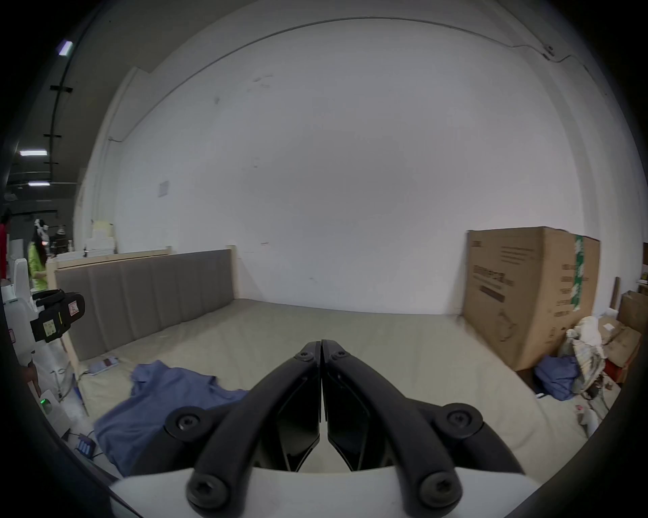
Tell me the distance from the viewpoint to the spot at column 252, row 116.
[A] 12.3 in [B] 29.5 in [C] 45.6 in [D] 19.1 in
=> C
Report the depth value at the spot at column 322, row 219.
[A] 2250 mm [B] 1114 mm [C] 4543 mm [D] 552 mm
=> B
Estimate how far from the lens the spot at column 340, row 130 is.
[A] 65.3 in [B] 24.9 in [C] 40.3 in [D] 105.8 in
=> C
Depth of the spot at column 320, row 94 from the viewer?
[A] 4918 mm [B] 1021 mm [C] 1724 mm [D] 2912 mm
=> B
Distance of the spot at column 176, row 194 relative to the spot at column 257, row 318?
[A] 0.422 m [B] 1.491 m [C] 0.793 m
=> B
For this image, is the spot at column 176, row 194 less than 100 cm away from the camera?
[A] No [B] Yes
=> A
